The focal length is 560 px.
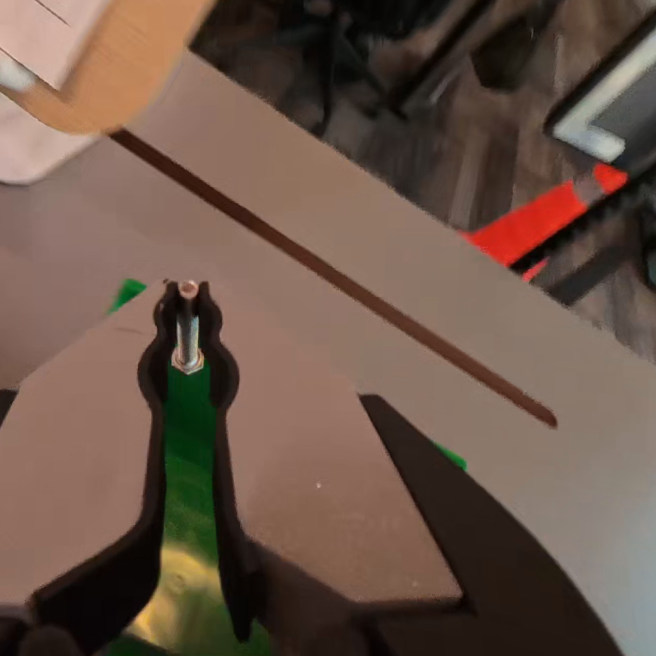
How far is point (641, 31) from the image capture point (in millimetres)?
632

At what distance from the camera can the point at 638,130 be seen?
707 mm

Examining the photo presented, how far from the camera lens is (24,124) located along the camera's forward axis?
1.300ft

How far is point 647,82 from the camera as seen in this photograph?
665 mm

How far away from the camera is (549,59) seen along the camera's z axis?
12.256ft

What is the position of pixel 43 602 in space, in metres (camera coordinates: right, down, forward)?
(-0.032, 0.031, 0.057)

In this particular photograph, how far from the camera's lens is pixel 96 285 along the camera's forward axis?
37.0 centimetres

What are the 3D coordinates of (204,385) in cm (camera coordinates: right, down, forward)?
(-7.3, 3.3, 31.3)

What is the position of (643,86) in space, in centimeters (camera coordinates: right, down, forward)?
(29.8, -24.2, 66.9)

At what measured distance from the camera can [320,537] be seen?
2.86 inches

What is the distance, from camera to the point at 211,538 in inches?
12.83

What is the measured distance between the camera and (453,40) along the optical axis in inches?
94.32
